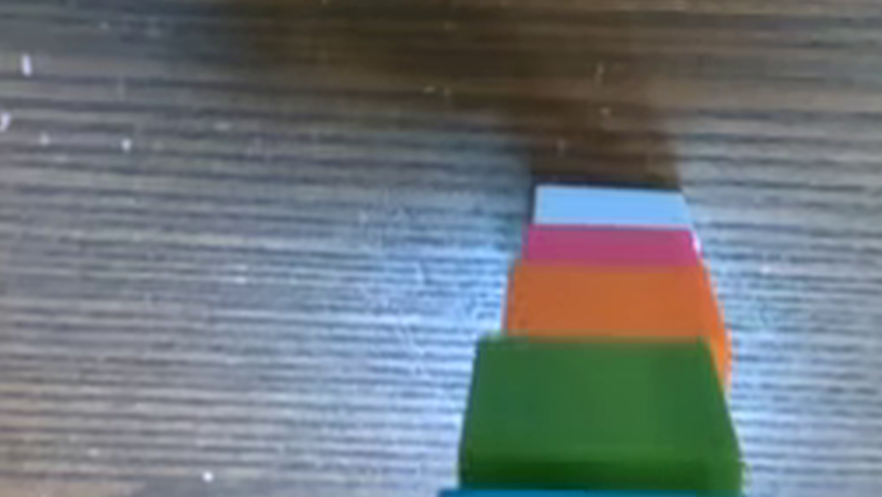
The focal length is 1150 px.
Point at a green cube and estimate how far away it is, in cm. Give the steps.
Pixel: (596, 411)
Endpoints: (468, 413), (730, 418)
Apparent span = √((730 - 468)² + (418 - 413)²) = 262 px
Real span ≈ 2.5 cm
Distance from the camera = focal length × real span / apparent span = 1150 × 2.5 / 262 = 11.0 cm
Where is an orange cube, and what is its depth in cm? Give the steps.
Pixel: (572, 302)
Endpoints: (514, 279), (722, 324)
Apparent span = √((722 - 514)² + (324 - 279)²) = 213 px
Real span ≈ 2.7 cm
Distance from the camera = focal length × real span / apparent span = 1150 × 2.7 / 213 = 14.6 cm
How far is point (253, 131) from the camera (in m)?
0.195
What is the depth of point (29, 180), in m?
0.197
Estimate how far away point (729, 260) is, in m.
0.205
